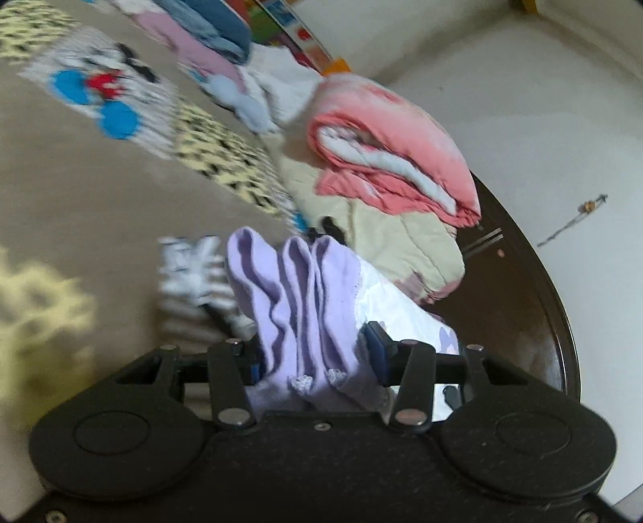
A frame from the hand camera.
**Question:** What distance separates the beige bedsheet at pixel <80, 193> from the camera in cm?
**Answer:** Roughly 23.3cm

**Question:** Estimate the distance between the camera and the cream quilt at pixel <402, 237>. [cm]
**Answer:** Roughly 74.3cm

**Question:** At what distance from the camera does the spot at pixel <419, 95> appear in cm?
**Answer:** Roughly 137.3cm

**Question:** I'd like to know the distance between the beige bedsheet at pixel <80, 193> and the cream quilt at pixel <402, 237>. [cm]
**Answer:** Roughly 68.5cm

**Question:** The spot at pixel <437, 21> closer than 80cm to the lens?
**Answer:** No

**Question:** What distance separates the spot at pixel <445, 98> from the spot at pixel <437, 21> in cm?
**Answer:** Roughly 60.0cm

